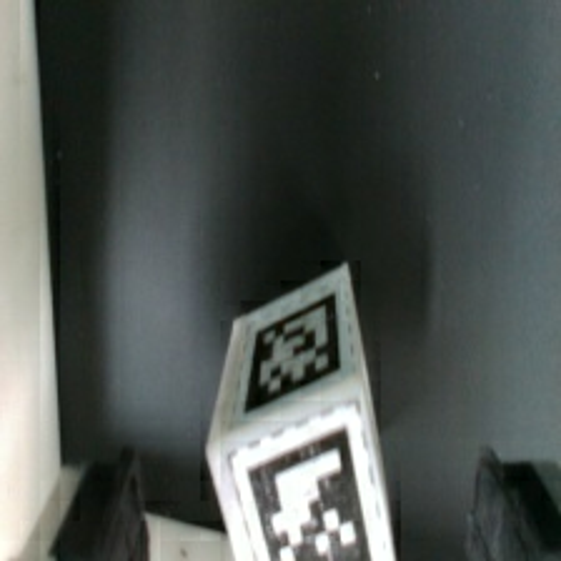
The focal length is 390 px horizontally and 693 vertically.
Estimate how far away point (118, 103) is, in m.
0.093
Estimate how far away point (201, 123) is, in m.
0.093
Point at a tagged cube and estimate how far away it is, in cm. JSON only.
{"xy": [294, 459], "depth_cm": 7.5}
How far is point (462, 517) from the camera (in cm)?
11.2
